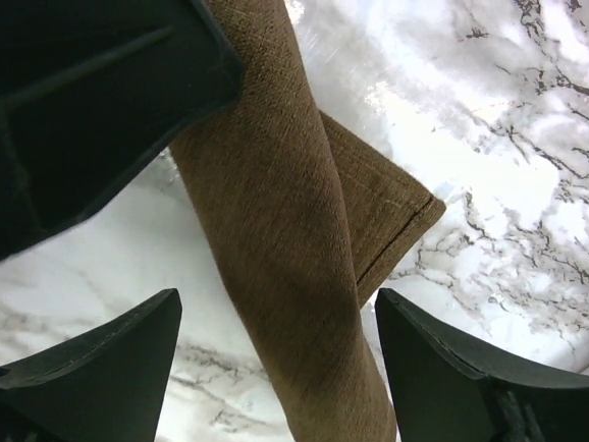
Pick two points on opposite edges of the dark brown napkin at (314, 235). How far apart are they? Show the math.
Actual span ≈ 9.1 cm
Endpoints: (222, 277), (422, 187)
Span in pixels = √((422 − 222)² + (277 − 187)²) = 219 px
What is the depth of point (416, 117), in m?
0.16
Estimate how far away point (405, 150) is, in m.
0.17
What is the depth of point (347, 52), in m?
0.15
